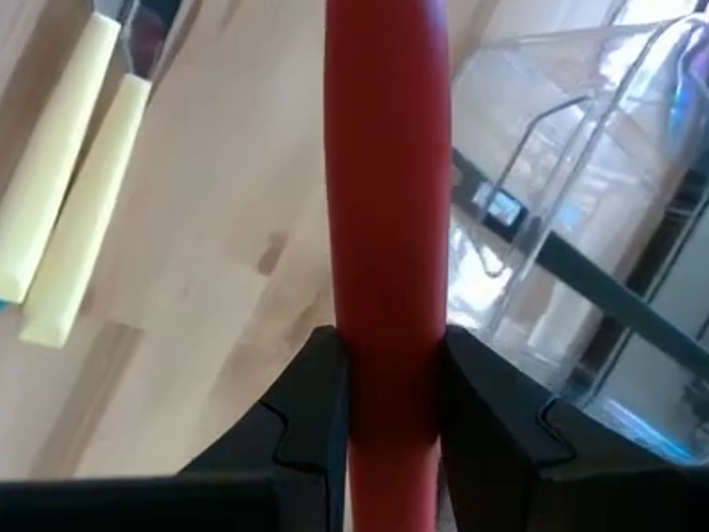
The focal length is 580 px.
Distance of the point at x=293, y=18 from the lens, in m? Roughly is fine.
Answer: about 0.24 m
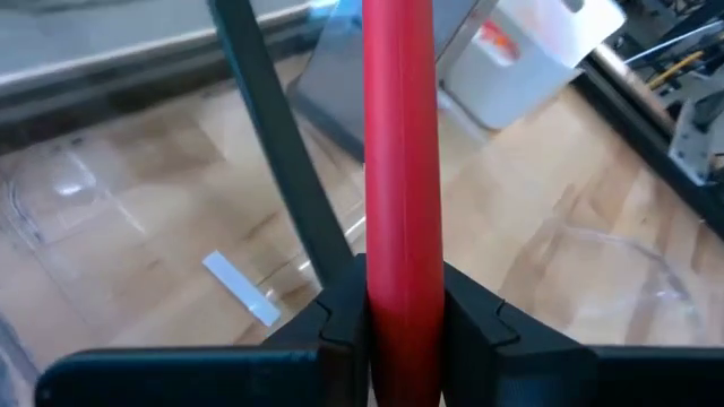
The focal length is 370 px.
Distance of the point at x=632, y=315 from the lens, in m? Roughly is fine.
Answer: about 0.29 m
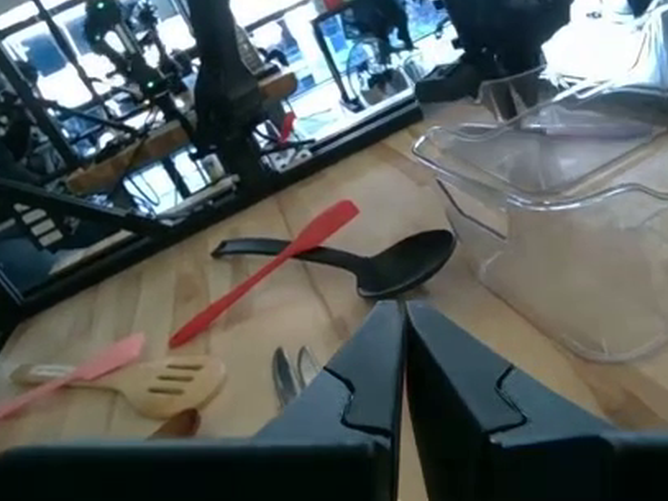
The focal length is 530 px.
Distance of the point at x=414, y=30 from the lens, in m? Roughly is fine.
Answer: about 3.79 m
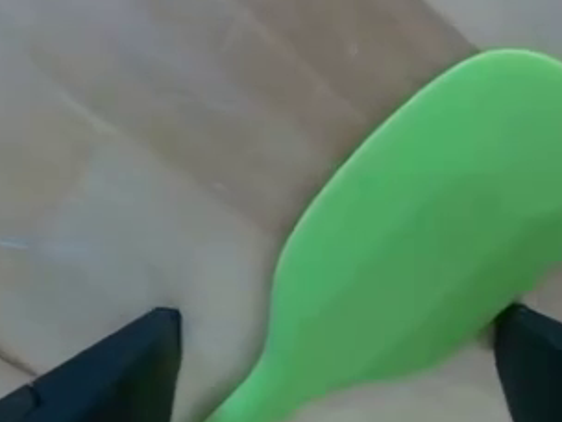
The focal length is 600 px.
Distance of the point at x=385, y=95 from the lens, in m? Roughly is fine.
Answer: about 0.08 m
